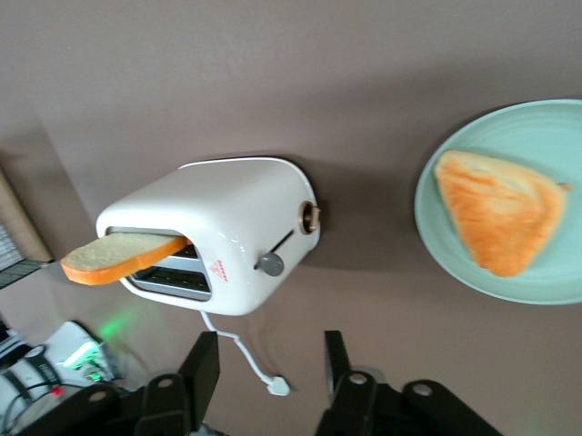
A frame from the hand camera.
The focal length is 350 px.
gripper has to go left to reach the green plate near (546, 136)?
no

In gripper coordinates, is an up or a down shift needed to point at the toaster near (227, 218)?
up

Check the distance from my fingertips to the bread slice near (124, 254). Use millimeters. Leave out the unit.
231

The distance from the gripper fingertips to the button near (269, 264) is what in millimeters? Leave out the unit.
163

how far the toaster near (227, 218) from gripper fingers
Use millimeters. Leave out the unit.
179

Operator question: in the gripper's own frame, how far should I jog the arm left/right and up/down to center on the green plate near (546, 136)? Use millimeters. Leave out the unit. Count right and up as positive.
(218, 104)

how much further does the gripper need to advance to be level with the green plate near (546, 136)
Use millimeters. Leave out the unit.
149

